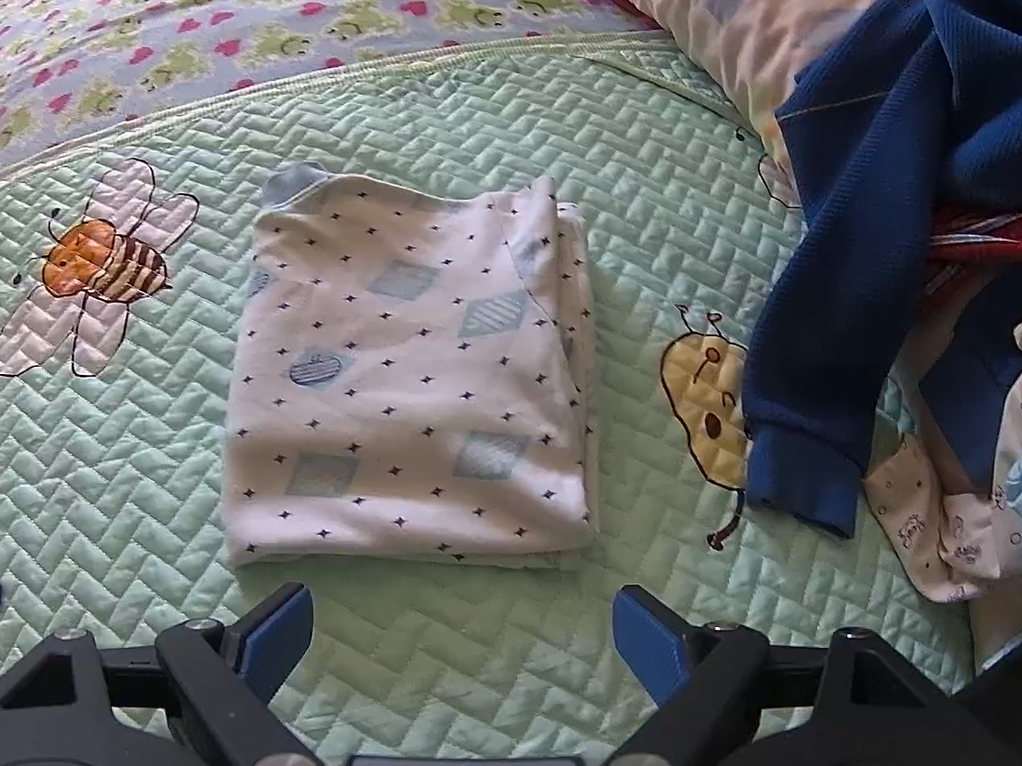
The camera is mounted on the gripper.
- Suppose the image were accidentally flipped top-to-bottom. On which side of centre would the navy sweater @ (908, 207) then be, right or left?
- right
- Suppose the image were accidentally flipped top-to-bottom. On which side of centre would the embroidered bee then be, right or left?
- left
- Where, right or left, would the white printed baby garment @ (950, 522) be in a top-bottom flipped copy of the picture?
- right
